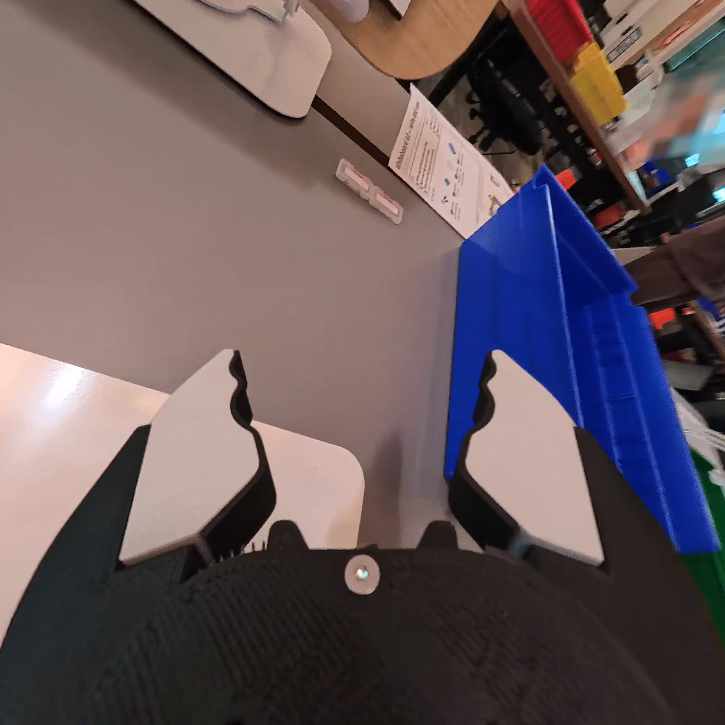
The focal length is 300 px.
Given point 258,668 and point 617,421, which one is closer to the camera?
point 258,668

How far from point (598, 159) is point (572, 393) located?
2.176m

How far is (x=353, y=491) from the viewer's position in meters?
0.184

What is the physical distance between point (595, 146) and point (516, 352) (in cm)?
177.1

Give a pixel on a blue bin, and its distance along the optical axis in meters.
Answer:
[549,353], 0.185 meters

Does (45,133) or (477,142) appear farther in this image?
(477,142)

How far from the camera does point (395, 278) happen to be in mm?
271

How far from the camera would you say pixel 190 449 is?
0.077 meters

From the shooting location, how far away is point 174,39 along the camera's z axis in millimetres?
209

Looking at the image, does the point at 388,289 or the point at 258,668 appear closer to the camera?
the point at 258,668

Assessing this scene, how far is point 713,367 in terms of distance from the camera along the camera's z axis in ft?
9.528

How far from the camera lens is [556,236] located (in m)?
0.322

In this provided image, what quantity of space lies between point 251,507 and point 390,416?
0.514 ft

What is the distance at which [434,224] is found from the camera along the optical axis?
0.339 meters

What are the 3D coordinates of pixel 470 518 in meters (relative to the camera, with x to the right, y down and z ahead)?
(0.026, 0.037, 0.072)

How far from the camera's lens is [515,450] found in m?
0.077

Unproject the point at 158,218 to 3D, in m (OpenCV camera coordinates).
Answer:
(-0.111, -0.079, 0.166)

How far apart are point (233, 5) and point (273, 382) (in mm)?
305
